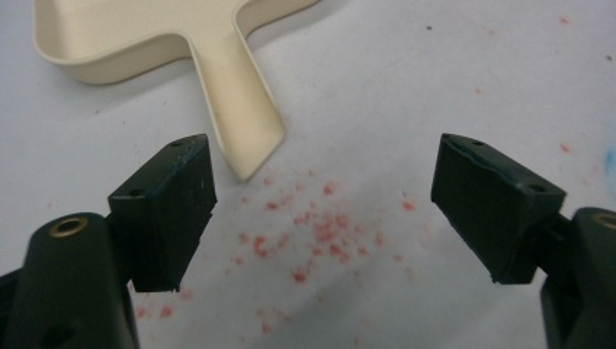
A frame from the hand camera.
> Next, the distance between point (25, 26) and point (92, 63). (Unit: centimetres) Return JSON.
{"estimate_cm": 9.5}
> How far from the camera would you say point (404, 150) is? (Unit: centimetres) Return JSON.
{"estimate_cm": 13.6}
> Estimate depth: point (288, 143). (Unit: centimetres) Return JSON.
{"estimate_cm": 14.4}
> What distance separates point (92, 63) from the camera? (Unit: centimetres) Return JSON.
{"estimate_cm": 15.3}
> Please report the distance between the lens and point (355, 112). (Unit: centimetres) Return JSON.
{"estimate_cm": 14.6}
